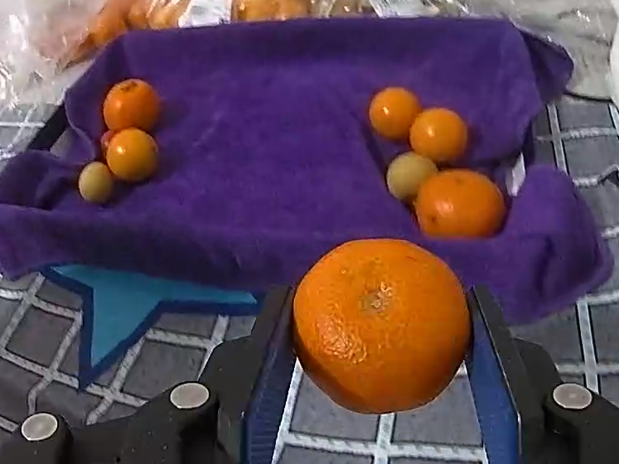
> Rotating the picture 90 degrees counterclockwise, which would sit farther right, the bigger mandarin located at <381, 321> or the yellowish fruit located at <404, 176>?
the bigger mandarin
> Which half of the photo should I crop off to keep the yellowish fruit located at <404, 176>, left or right?
left
